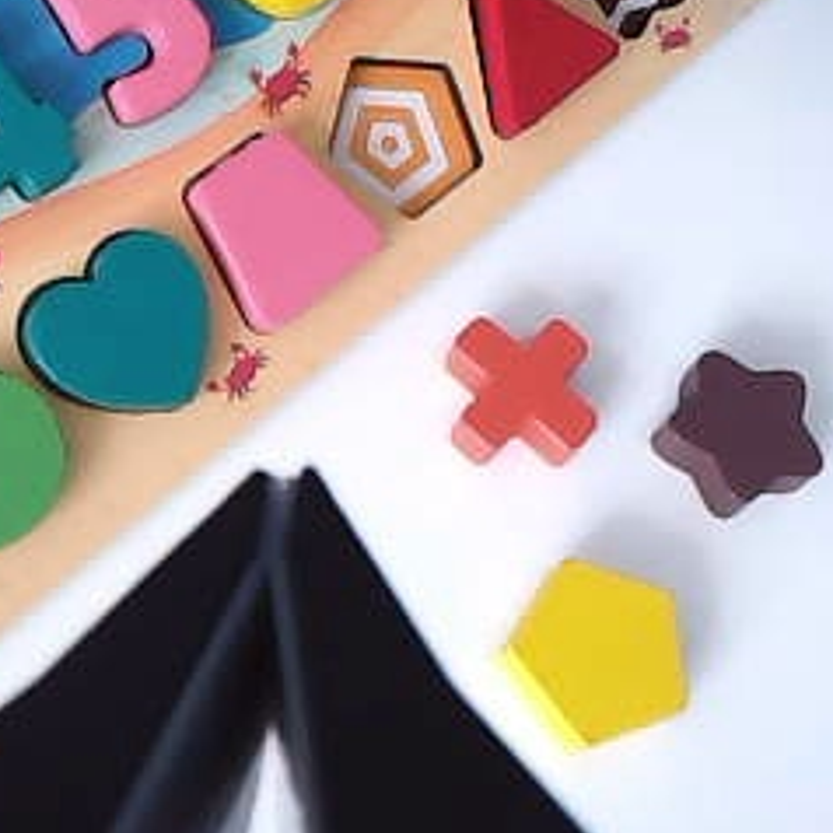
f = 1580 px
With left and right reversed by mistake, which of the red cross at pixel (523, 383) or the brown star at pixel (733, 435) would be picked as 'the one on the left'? the brown star
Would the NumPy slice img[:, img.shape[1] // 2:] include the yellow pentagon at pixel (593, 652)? yes
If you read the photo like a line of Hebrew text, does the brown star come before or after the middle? before
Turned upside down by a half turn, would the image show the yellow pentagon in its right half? no
